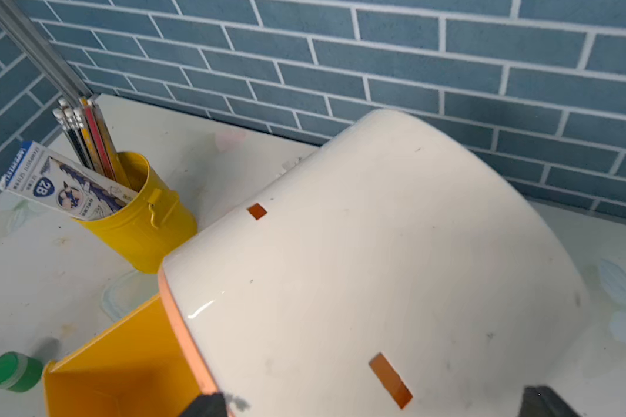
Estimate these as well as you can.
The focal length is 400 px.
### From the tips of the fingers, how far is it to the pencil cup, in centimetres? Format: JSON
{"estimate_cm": 43.2}

